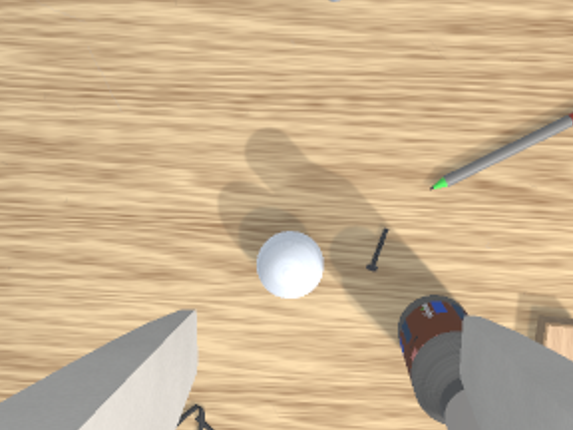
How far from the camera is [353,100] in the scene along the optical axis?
0.373m

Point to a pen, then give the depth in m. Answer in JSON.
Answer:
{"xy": [512, 148], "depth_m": 0.361}

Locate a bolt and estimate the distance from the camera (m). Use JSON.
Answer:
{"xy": [377, 253], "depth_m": 0.382}

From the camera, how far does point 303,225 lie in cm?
38.8

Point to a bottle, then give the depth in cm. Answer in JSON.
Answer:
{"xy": [438, 363], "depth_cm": 30.0}

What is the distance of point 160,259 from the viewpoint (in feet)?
1.314

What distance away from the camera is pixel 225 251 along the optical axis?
0.396 m

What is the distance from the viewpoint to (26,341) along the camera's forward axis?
41.8 centimetres

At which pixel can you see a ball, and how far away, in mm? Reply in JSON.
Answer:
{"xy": [289, 265], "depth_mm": 350}

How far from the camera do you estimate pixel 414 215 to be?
0.381m
